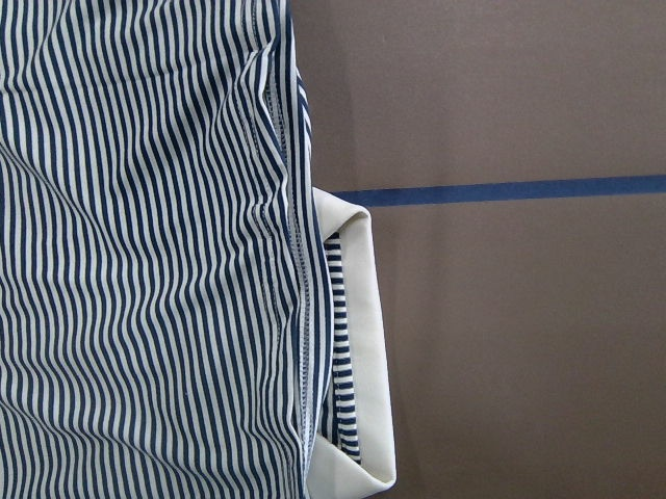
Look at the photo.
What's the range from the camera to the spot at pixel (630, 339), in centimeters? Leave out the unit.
27
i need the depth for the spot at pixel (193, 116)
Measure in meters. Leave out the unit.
0.27
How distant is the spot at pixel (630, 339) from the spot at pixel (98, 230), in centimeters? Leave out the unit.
31
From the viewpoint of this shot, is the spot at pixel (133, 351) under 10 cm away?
no
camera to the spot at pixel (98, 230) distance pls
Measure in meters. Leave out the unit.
0.28
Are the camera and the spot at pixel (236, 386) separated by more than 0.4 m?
no
